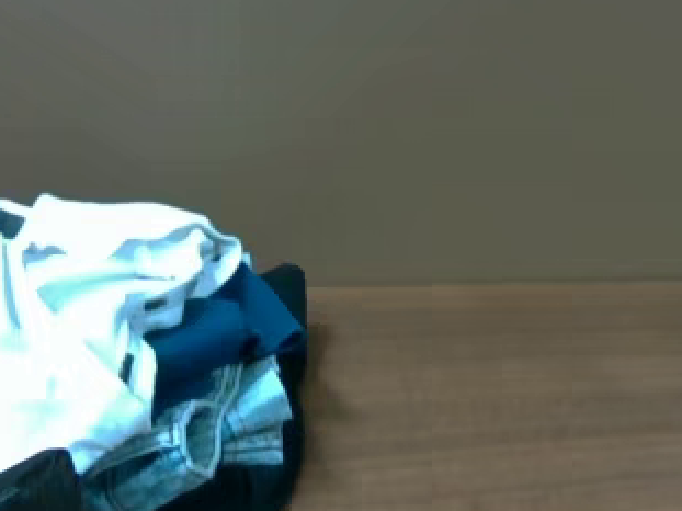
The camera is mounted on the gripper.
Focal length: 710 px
Question: What's the depth of the surface at x=459, y=99 in this frame?
Answer: ~58.1 cm

Question: Tell me how far into the scene the surface at x=132, y=255 sits, measured from the camera.
Answer: ~43.9 cm

Question: what depth is the surface at x=62, y=185 at
Answer: ~60.9 cm

